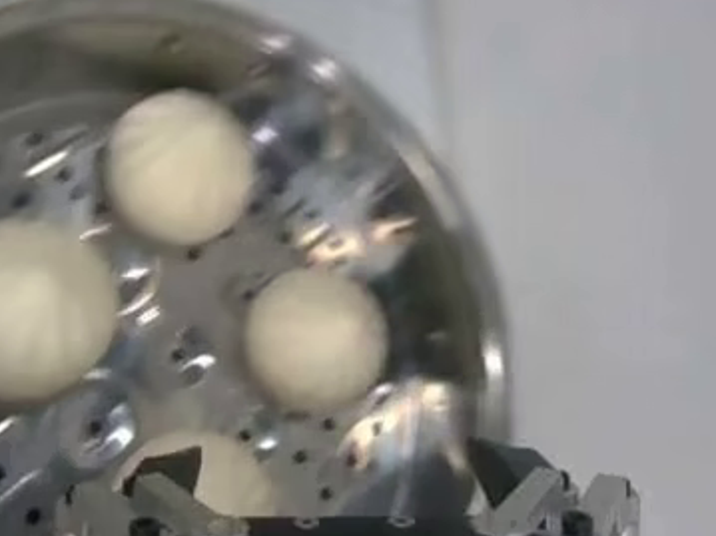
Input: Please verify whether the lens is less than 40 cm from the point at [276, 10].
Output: No.
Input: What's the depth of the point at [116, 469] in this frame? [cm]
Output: About 27.7 cm.
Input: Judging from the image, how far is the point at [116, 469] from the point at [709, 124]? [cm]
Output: About 44.1 cm.
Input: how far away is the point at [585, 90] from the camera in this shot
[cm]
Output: About 56.9 cm.
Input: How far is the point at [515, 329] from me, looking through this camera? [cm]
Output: About 58.9 cm.
